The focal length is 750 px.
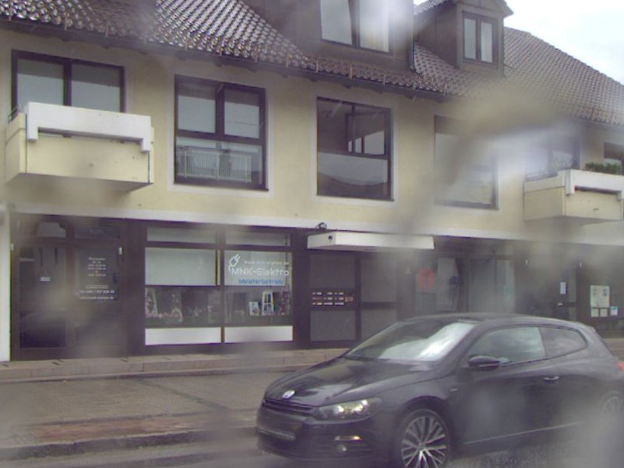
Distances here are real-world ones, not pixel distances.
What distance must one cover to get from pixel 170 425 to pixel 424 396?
9443 mm

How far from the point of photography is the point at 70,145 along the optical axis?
42.3ft

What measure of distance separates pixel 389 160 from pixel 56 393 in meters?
10.6

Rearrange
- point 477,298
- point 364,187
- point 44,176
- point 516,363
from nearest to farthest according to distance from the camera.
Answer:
point 516,363 → point 44,176 → point 364,187 → point 477,298

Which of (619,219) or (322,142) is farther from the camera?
(619,219)

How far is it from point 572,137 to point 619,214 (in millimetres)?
2845

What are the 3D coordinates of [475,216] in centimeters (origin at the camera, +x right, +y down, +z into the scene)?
(418, -43, 1995)

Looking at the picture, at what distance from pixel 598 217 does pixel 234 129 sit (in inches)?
470

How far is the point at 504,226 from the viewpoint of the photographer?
20481 millimetres

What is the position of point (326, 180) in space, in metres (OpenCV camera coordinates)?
(0.37, -1.42, 21.14)

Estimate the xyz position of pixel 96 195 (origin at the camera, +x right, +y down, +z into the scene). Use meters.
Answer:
(-4.19, -0.72, 14.37)

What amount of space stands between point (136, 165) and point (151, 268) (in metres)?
2.55

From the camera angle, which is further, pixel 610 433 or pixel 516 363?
pixel 610 433

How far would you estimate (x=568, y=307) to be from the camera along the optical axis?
22121 mm

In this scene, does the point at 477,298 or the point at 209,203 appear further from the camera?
the point at 477,298

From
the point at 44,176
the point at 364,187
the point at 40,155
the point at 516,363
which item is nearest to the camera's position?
the point at 516,363

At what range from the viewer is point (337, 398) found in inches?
273

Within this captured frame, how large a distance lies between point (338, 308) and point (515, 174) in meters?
6.70

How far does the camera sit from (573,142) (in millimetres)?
22317

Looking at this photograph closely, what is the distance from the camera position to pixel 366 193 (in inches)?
708

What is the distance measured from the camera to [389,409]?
674cm

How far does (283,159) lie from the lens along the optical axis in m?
16.8

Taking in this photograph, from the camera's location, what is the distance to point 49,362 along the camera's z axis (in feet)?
40.8
